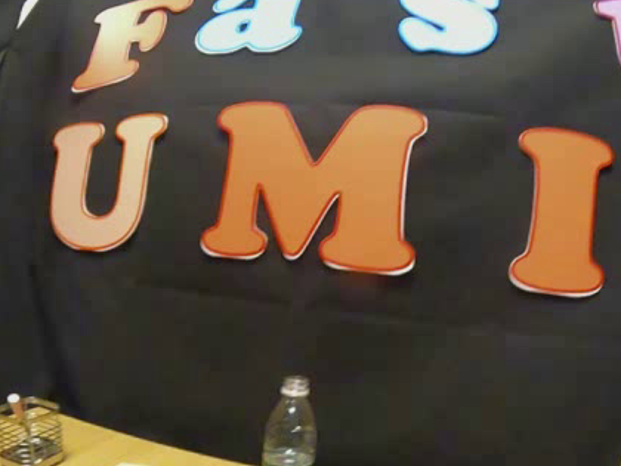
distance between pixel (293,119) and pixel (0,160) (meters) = 0.698
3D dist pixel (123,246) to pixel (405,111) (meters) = 0.540
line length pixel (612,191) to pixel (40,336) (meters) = 1.075
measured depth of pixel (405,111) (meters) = 0.680
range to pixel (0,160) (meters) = 0.910
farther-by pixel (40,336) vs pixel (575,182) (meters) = 0.222
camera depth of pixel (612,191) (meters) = 0.612
